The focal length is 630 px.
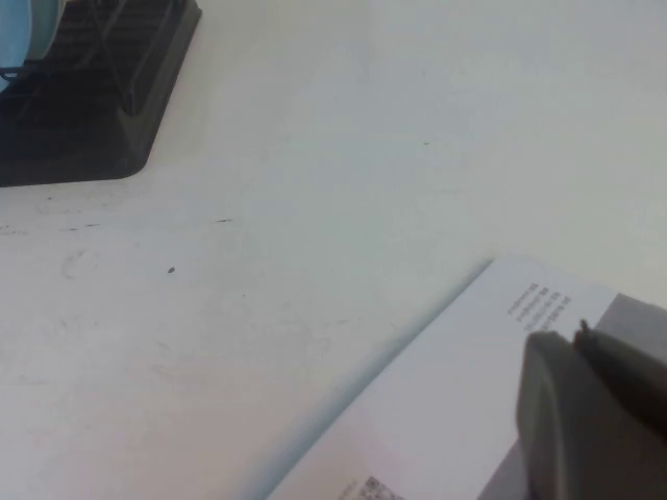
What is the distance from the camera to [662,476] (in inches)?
2.70

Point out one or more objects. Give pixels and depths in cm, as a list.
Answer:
- rack [95,114]: 40.3 cm
- white printed sheet [447,396]: 26.3 cm

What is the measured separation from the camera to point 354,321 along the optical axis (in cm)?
30.6

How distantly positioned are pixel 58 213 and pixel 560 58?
390 millimetres

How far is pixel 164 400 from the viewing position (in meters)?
0.279

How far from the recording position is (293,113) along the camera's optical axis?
47.4 centimetres

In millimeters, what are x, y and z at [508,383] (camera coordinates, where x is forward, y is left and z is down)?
(265, -77, 53)

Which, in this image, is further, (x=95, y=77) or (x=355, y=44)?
(x=355, y=44)

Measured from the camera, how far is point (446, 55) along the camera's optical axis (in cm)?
52.6

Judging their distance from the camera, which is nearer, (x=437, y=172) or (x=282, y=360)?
(x=282, y=360)

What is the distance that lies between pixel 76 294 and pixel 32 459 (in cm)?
10.1

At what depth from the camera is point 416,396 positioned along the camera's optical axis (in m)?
0.265

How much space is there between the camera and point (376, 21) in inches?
23.44

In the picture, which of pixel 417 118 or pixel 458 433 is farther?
pixel 417 118

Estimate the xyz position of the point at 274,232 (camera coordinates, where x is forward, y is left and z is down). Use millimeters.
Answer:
(365, 29, -14)

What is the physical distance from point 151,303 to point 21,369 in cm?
6.7

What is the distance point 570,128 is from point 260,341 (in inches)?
10.23

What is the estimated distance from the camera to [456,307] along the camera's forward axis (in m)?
0.305
